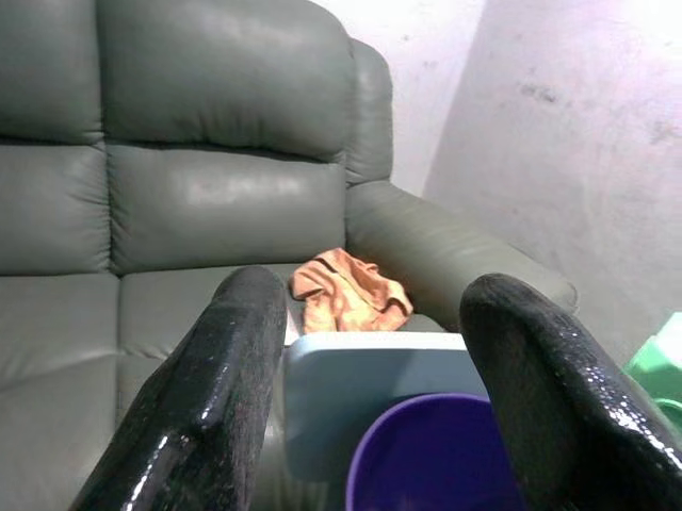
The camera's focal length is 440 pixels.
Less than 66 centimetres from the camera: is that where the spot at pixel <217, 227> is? No
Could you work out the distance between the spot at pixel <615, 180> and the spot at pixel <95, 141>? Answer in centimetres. Roughly 118.7 centimetres
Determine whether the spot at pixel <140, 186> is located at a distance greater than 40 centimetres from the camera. Yes
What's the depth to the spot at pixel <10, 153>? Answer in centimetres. Roughly 80.7 centimetres
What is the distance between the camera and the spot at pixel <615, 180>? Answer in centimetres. Roughly 107.5 centimetres
